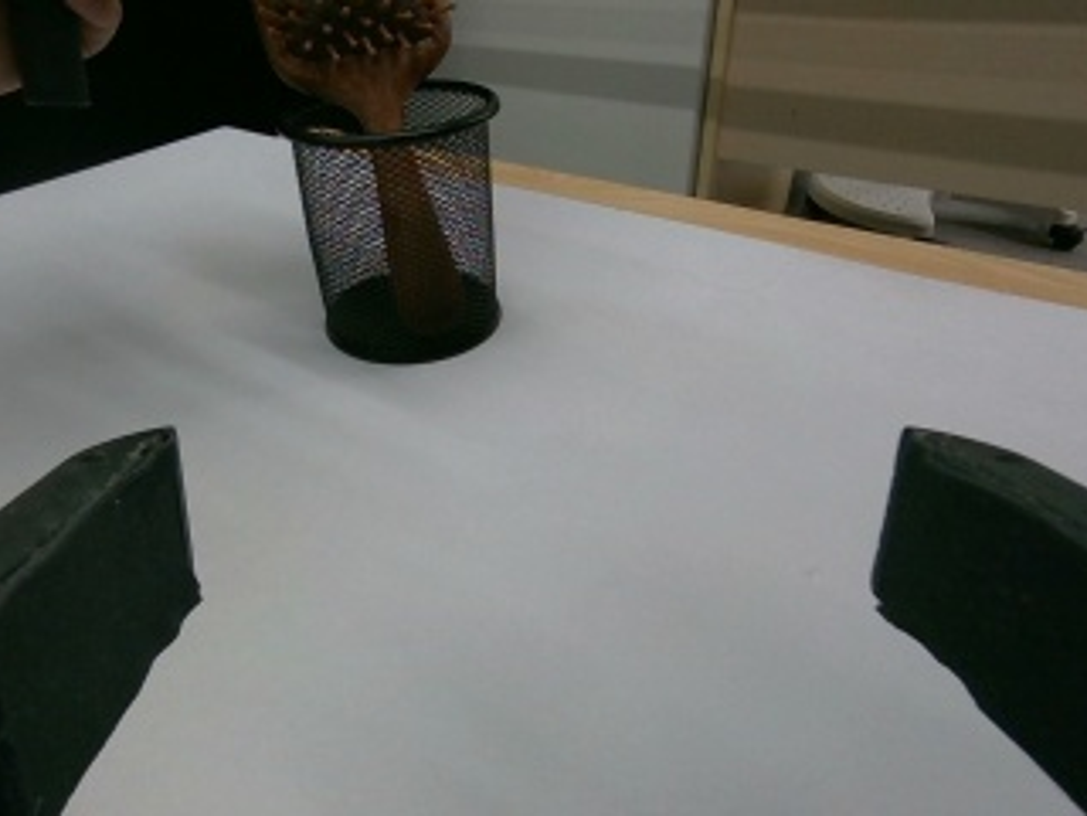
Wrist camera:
[request] Edge to edge, how wide is the brush handle at (x=426, y=287)?
[reply] 2.5 cm
[request] Let me know the length of the brush handle at (x=426, y=287).
[reply] 7.8 cm
[request] Estimate depth: the brush handle at (x=426, y=287).
[reply] 30.8 cm
